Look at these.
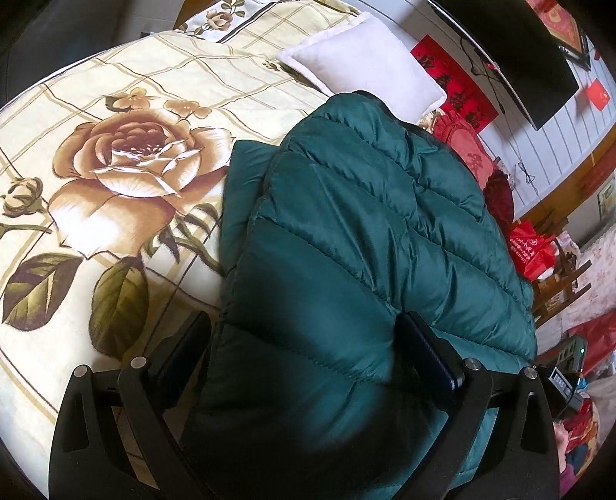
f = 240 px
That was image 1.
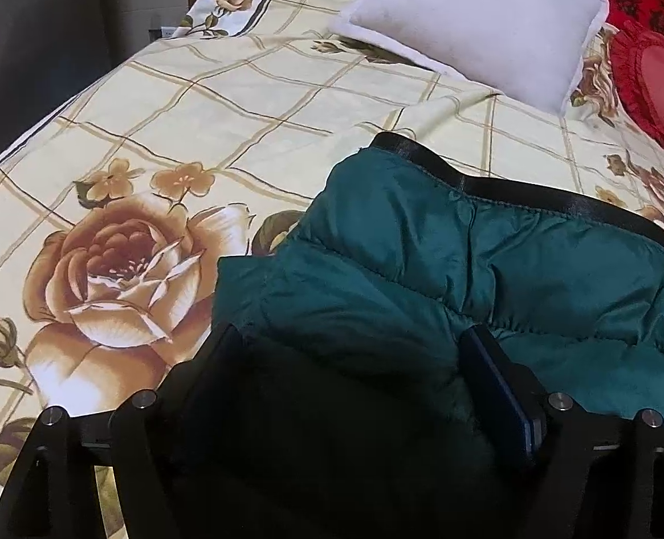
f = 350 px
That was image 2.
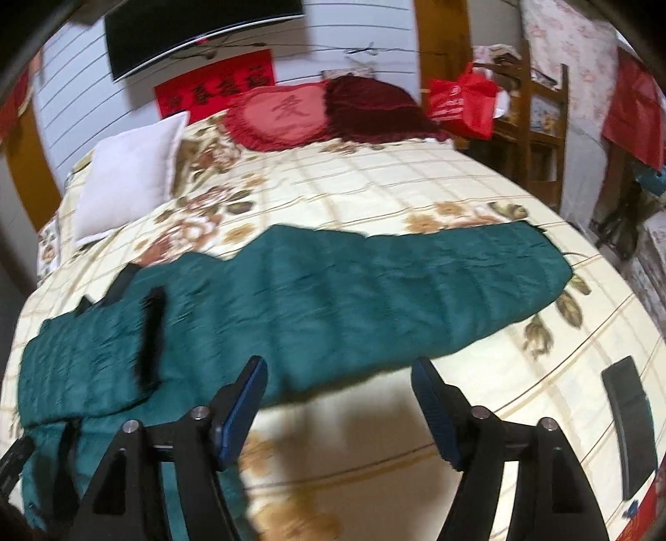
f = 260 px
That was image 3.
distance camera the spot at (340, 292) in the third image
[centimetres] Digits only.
19.8
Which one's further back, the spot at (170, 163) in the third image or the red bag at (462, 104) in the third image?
red bag at (462, 104) in the third image
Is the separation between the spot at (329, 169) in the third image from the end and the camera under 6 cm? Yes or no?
no
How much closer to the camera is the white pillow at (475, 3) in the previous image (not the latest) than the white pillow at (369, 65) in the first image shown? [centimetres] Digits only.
6.1
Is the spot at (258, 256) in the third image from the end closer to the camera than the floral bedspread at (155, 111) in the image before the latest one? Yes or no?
yes
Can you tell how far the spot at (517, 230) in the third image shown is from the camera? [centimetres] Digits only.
26.4
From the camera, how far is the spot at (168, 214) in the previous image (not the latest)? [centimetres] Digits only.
22.4
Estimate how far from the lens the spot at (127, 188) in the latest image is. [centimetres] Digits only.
51.0
